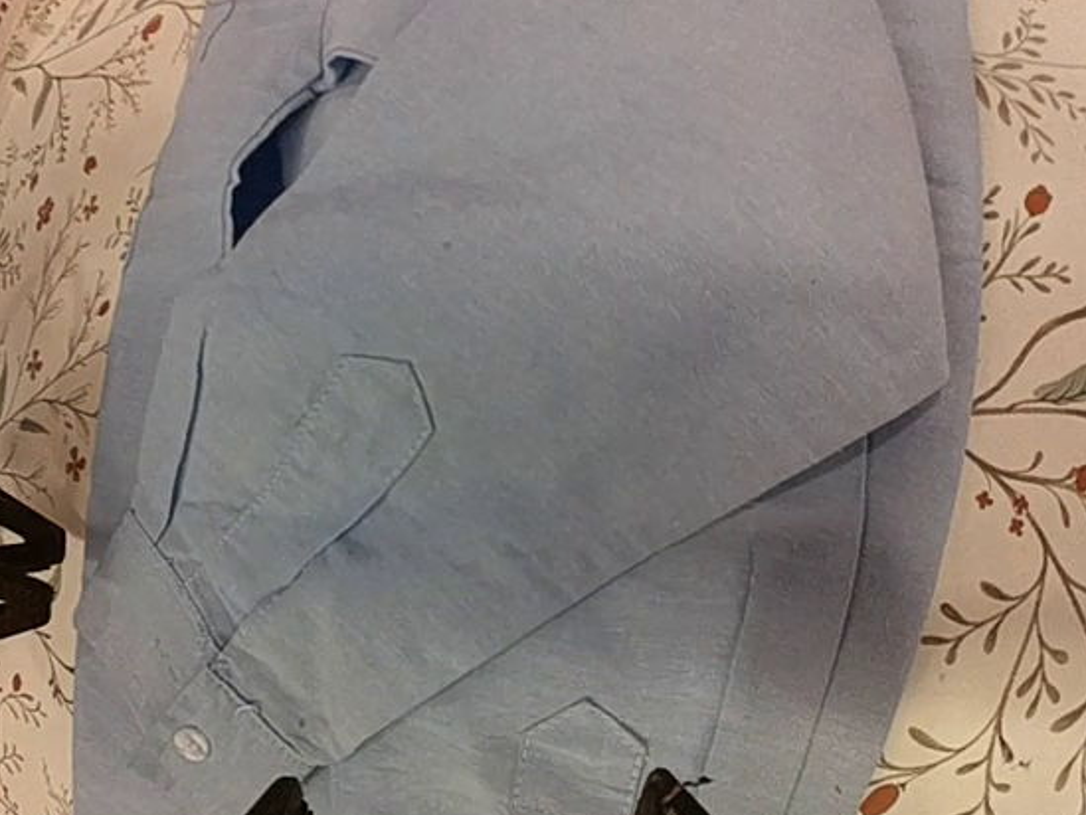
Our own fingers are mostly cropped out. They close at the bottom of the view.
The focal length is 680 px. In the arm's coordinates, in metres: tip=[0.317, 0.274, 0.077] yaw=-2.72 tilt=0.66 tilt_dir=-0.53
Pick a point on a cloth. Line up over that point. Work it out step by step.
Cloth: pixel (444, 523)
Going straight down, the gripper lands at: (582, 699)
Error right in the image: about -0.035 m
Error up in the image: about 0.043 m
Image right, in the arm's axes = (cos(yaw), sin(yaw)) = (cos(-2.72), sin(-2.72)) = (-0.912, -0.409)
Image up, in the arm's axes = (-sin(yaw), cos(yaw)) = (0.409, -0.912)
Move = error right * image right + error up * image up = -0.035 * (-0.912, -0.409) + 0.043 * (0.409, -0.912) = (0.050, -0.025) m
Goal = tip + move = (0.317, 0.274) + (0.050, -0.025) = (0.367, 0.249) m
Length of the move = sqrt(0.050^2 + (-0.025)^2) = 0.056 m
Lined up to begin with (within 0.02 m)? 0.056 >= 0.02, so no
